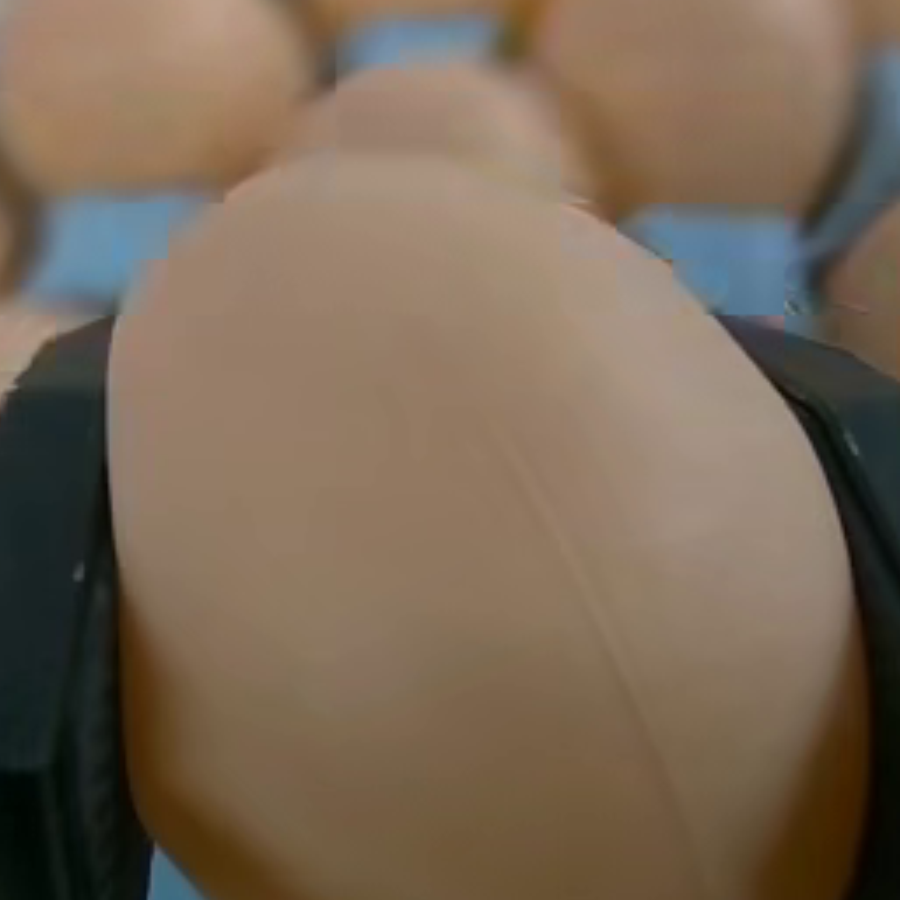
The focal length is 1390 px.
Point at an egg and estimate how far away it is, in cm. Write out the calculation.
Position in the image: (495, 653)
Edge pixels: (120, 639), (850, 592)
Span in the image = √((850 − 120)² + (639 − 592)²) = 732 px
Physical span ≈ 3.5 cm
Depth = focal length × physical span ÷ span in the image = 1390 × 3.5 ÷ 732 = 6.6 cm
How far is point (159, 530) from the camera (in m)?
0.067
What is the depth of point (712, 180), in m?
0.167
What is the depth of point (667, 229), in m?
0.166
